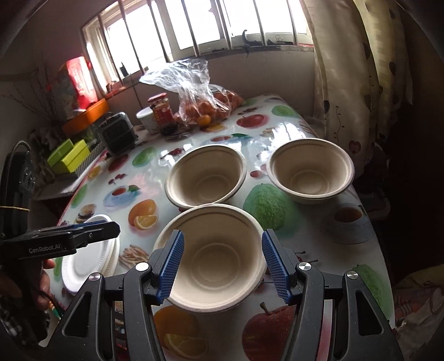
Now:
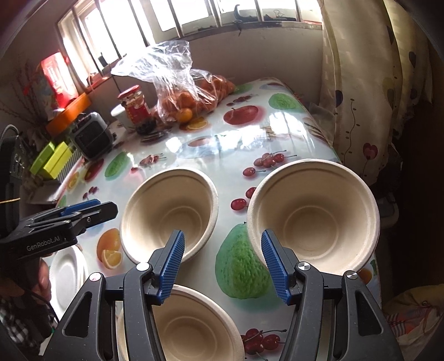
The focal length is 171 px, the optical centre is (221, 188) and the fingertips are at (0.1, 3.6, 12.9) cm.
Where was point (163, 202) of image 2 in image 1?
[197, 172]
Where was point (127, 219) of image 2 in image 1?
[170, 181]
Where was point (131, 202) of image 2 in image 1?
[172, 171]
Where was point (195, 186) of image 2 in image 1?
[226, 158]
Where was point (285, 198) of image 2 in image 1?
[289, 165]
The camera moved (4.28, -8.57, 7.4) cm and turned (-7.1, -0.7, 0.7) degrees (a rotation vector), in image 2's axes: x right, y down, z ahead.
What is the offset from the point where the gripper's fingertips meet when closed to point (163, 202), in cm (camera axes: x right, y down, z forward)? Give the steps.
In image 1: (197, 172)
Lens distortion: small
With the camera's turn undone = (197, 172) rotated by (7.1, 0.7, -0.7) degrees = (198, 151)
Shift in y = 151 - 202 = -51 px
Pixels from centre = 151 - 188 = -37 px
Depth = (focal length * move down - pixels from centre * move ahead) / shift = (171 * (-8.57) - (-37) * 7.4) / (-51) = (-1465.47 - (-273.8)) / (-51) = -1191.67 / (-51) = 23.4 cm
Right of the camera ~ -8.4 cm
Down from the camera ~ 2.0 cm
Offset = (right, down, depth) - fingertips = (-8.4, 2.0, 23.4) - (0.1, 3.6, 12.9) = (-8.5, -1.6, 10.5) cm
Between the fingers? no
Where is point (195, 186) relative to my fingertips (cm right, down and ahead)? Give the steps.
In image 1: (226, 158)
Lens distortion: small
With the camera's turn undone = (226, 158) rotated by (7.1, 0.7, -0.7) degrees = (228, 135)
Shift in y = 135 - 186 = -51 px
Pixels from centre = 135 - 188 = -53 px
Depth = (focal length * move down - pixels from centre * move ahead) / shift = (171 * (-8.57) - (-53) * 7.4) / (-51) = (-1465.47 - (-392.2)) / (-51) = -1073.27 / (-51) = 21.0 cm
Right of the camera = (x - centre x) * depth / focal length = (195 - 221) * 21.0 / 171 = -3.2 cm
Down from the camera = (y - centre y) * depth / focal length = (186 - 188) * 21.0 / 171 = -0.2 cm
Offset = (right, down, depth) - fingertips = (-3.2, -0.2, 21.0) - (0.1, 3.6, 12.9) = (-3.3, -3.8, 8.1) cm
Between the fingers? no
